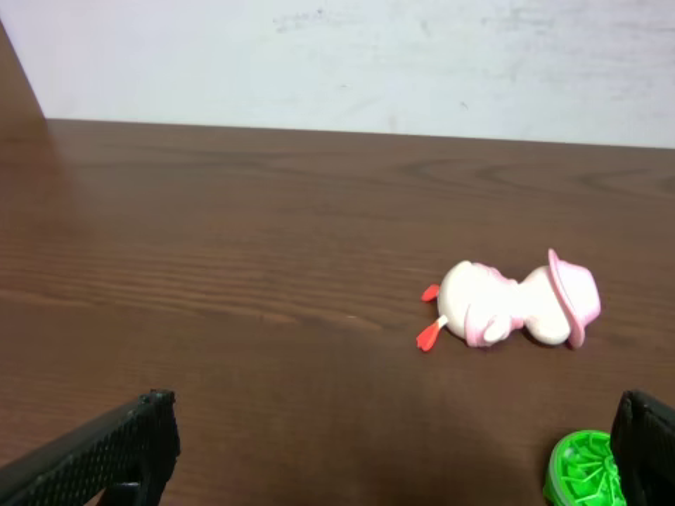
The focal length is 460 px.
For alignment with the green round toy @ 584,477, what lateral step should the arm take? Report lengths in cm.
Right: 9.5cm.

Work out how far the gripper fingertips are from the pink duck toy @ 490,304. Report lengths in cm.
21.4cm.

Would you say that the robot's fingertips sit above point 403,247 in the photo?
No.

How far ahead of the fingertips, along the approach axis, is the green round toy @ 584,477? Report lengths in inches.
3.1in.

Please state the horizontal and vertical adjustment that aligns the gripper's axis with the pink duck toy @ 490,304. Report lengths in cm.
Right: 6.6cm, then down: 8.9cm.

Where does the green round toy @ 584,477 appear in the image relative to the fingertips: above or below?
Below.

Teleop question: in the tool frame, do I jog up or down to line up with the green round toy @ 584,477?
Down.

